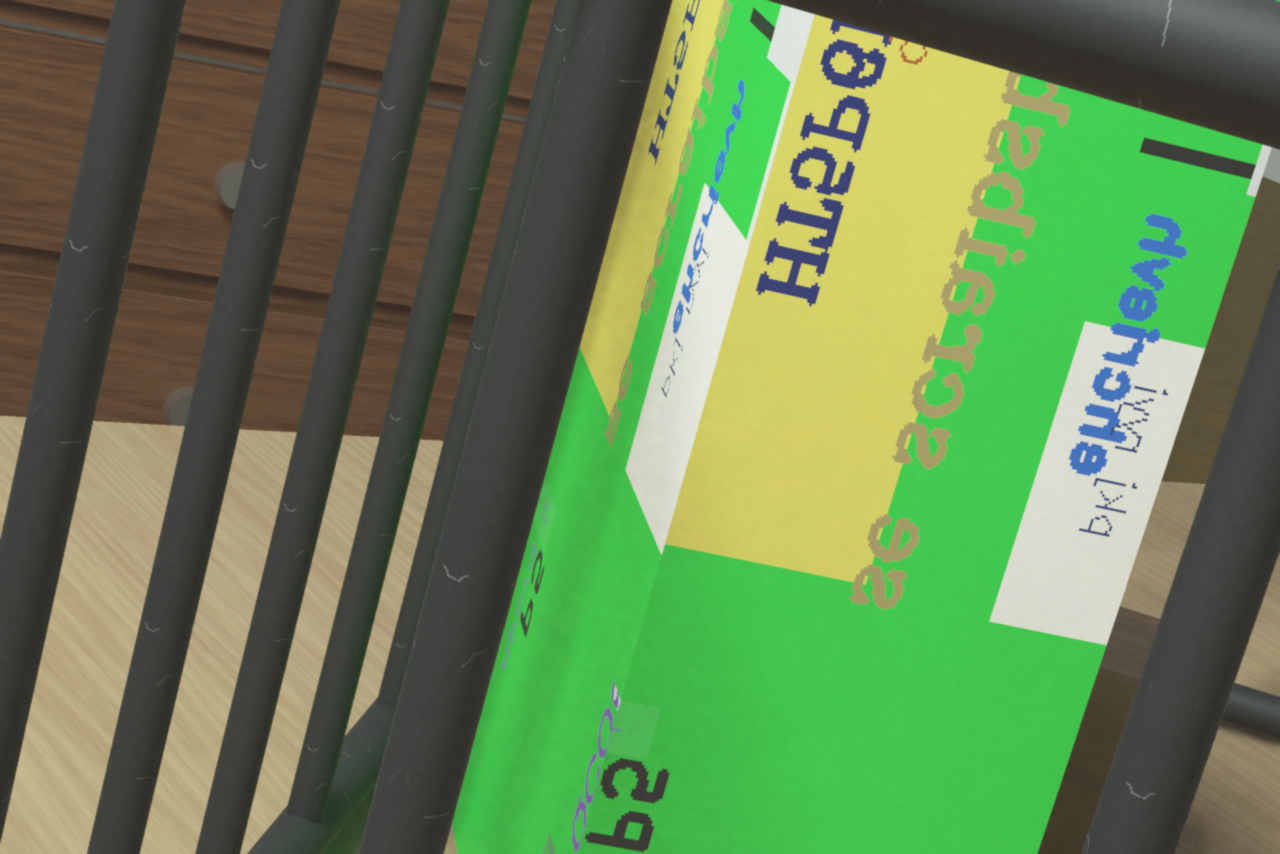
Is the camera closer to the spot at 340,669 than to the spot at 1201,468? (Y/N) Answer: Y.
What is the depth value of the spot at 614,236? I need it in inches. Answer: About 16.5 inches.
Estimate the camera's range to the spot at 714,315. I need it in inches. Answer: About 13.7 inches.
